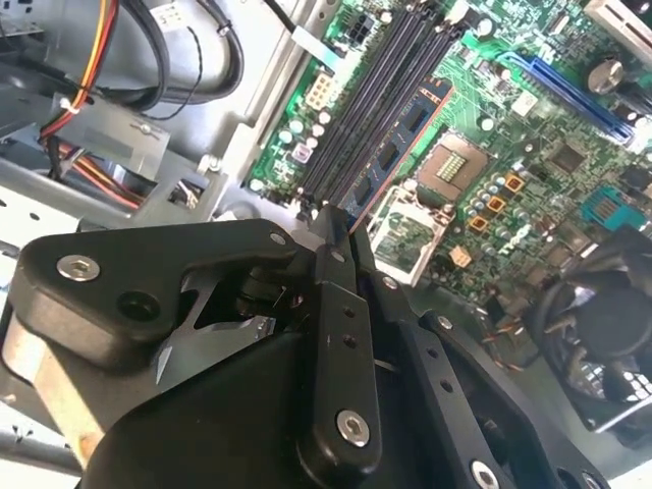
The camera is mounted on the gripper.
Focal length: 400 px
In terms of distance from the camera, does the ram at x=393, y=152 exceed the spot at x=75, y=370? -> Yes.
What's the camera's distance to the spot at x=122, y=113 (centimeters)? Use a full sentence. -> From where the picture was taken, the spot at x=122, y=113 is about 21.5 cm away.
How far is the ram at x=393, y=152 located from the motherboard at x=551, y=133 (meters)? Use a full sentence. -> As the crow flies, the ram at x=393, y=152 to the motherboard at x=551, y=133 is 0.189 m.
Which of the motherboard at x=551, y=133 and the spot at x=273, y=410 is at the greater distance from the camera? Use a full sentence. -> Of the motherboard at x=551, y=133 and the spot at x=273, y=410, the camera is farther from the motherboard at x=551, y=133.
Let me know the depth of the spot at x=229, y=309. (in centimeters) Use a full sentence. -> The z-distance from the camera to the spot at x=229, y=309 is 10.5 cm.
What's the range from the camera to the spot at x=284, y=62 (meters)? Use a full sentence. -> Along the camera's viewing axis, the spot at x=284, y=62 is 0.256 m out.
